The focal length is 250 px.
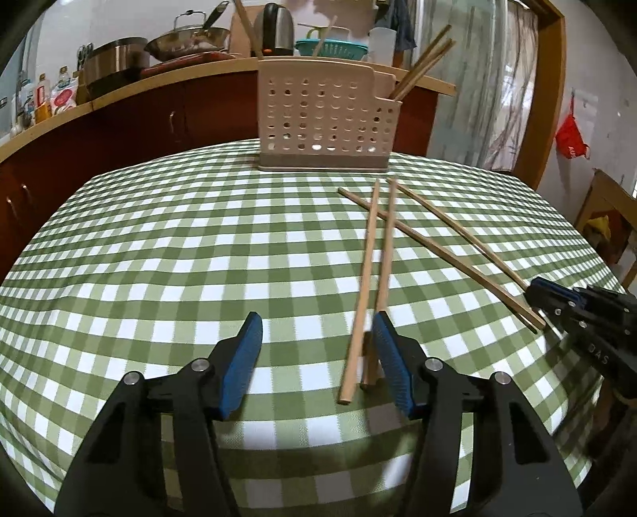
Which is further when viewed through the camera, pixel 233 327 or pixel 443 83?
pixel 443 83

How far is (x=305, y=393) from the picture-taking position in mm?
104

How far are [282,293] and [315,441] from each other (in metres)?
0.090

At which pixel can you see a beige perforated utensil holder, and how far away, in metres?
(325, 115), 0.260 metres

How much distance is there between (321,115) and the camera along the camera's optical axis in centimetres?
26.0

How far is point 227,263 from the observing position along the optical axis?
0.549 ft

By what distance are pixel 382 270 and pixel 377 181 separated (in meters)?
0.167

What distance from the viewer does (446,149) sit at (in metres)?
1.470

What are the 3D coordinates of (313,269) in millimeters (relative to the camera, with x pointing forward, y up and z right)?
(170, -8, -3)

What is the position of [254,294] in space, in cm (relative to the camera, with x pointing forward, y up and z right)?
(14.7, -2.4, -3.9)

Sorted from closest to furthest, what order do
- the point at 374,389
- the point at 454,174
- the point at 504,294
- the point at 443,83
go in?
1. the point at 374,389
2. the point at 504,294
3. the point at 454,174
4. the point at 443,83

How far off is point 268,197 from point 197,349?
17.0 centimetres

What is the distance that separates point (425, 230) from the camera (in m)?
0.220

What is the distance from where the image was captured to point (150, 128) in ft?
1.719

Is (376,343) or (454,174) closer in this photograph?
(376,343)

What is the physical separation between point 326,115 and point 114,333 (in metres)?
0.299

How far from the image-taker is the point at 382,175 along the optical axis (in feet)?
1.044

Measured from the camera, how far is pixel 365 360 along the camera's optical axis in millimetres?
118
